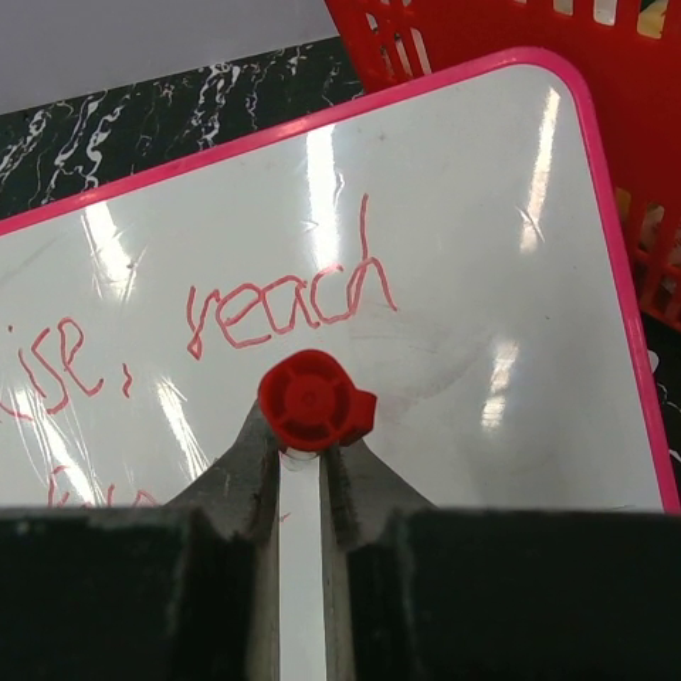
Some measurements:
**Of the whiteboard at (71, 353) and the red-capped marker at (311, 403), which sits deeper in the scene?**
The whiteboard

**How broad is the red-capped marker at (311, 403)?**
1.7 cm

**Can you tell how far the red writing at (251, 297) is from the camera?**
22.8 cm

